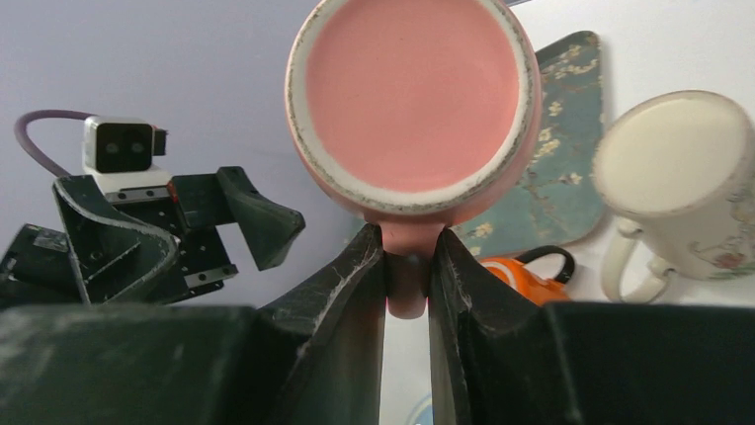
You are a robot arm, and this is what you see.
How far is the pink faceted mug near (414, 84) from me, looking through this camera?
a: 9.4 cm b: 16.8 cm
a
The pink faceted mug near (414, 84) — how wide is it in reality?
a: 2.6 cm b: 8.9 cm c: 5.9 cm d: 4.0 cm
c
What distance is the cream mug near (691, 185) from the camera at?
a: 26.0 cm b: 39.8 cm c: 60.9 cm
a
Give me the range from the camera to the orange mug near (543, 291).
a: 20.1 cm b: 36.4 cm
b
